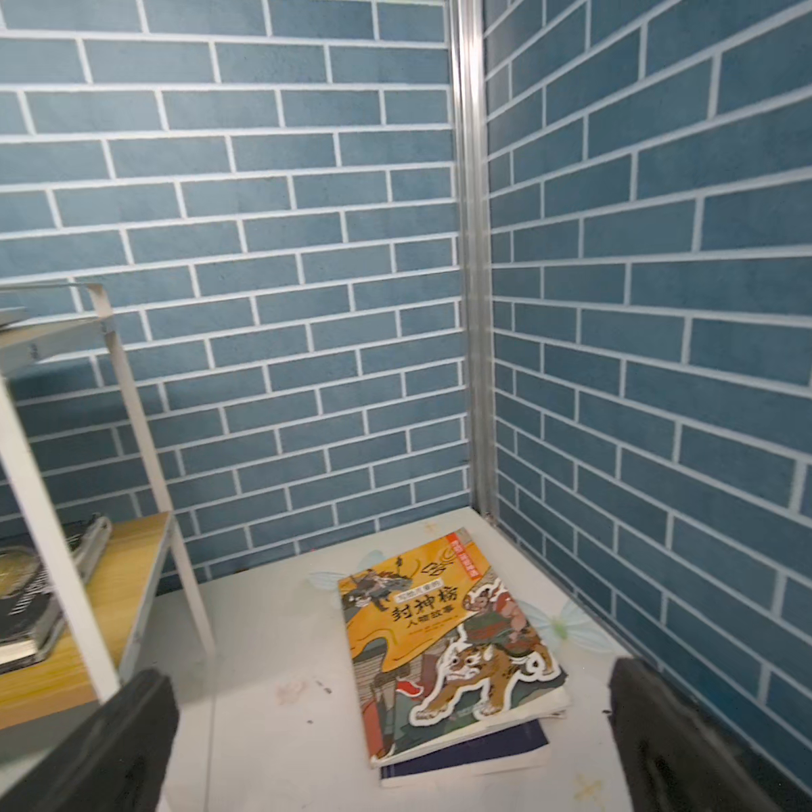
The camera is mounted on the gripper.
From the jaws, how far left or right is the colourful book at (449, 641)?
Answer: Should be 7 cm to the right.
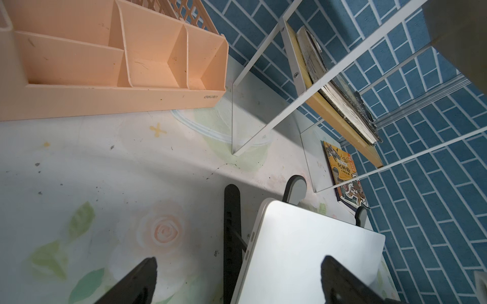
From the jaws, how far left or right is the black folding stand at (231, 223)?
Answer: Should be 1 cm to the left.
